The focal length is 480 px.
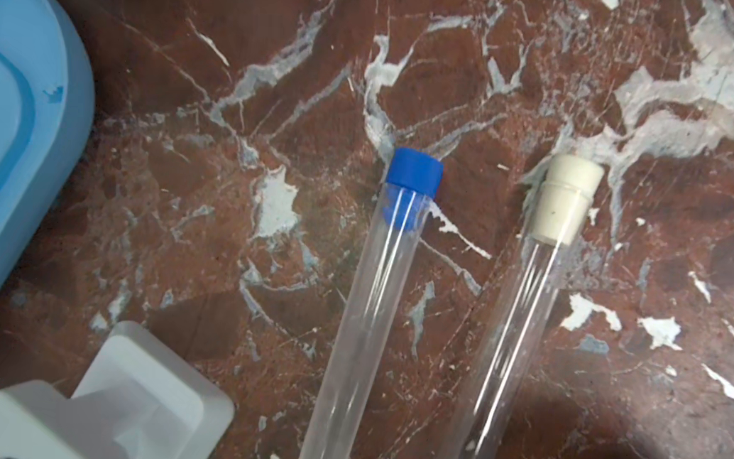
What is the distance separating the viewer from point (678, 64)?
0.142 m

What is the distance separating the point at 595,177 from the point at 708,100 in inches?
1.79

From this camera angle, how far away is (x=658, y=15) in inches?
5.68

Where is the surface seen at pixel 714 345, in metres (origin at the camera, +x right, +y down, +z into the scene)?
(0.103, 0.032, 0.133)

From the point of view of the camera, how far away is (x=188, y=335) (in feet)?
0.522

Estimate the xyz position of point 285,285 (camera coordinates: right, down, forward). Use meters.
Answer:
(-0.026, 0.018, 0.155)

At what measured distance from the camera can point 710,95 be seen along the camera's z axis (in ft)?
0.459

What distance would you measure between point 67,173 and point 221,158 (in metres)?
0.049

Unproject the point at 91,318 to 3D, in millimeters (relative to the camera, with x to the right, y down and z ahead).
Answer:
(-93, 29, 165)

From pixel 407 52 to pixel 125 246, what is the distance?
0.110 m

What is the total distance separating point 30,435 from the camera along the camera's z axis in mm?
111

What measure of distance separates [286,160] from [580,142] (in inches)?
3.61

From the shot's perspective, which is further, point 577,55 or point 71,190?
point 71,190

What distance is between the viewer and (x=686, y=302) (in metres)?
0.136

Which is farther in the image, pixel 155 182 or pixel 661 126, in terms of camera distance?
pixel 155 182

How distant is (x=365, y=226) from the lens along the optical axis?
0.498 ft

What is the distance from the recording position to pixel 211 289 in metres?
0.159

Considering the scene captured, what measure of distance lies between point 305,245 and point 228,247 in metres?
0.026

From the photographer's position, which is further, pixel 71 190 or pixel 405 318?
pixel 71 190

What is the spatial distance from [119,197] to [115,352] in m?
0.048

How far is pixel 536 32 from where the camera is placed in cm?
15.0
